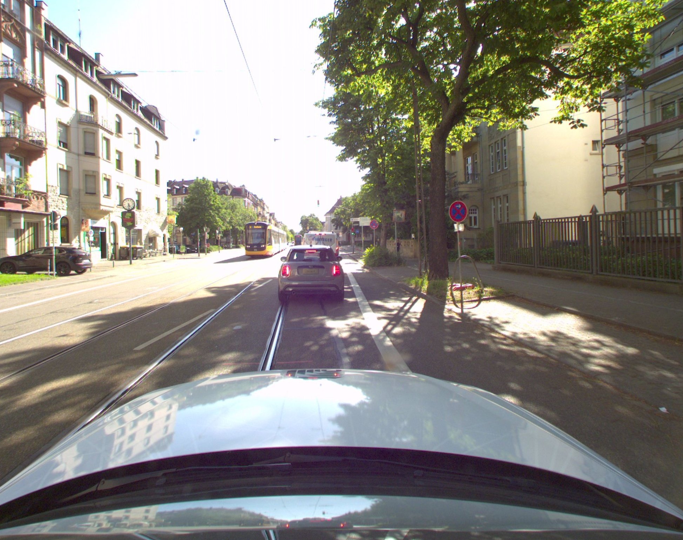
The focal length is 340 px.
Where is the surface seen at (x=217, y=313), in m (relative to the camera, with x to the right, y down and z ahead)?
(-2.77, 0.93, 7.38)

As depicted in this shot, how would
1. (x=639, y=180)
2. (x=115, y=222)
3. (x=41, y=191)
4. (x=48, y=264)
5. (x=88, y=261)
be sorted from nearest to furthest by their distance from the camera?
1. (x=639, y=180)
2. (x=48, y=264)
3. (x=88, y=261)
4. (x=41, y=191)
5. (x=115, y=222)

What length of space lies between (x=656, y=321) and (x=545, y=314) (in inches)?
62.8

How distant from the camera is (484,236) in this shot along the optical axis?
24.8 metres

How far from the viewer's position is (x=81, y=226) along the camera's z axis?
2457cm

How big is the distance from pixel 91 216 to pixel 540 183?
33.7 metres

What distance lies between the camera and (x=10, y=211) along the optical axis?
17465mm

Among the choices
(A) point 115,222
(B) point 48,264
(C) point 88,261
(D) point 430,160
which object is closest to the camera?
(D) point 430,160

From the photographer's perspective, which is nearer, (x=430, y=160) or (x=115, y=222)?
(x=430, y=160)

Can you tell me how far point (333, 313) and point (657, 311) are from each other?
233 inches

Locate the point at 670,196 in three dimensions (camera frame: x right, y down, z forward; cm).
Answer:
(1356, -309, 1534)

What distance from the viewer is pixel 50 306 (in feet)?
27.8

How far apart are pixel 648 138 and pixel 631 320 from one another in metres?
12.9

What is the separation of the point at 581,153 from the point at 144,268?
30849mm

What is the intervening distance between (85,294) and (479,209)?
26.5 m

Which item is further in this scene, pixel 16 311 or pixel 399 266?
pixel 399 266

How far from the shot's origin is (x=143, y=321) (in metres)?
6.46

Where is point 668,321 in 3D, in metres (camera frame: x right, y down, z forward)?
(5.31, 0.79, 6.23)

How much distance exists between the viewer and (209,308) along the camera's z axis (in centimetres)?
771

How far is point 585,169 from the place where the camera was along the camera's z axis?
2368 centimetres

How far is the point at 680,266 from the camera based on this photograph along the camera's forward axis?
8601mm

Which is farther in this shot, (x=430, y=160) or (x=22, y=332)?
(x=430, y=160)

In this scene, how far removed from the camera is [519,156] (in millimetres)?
23107
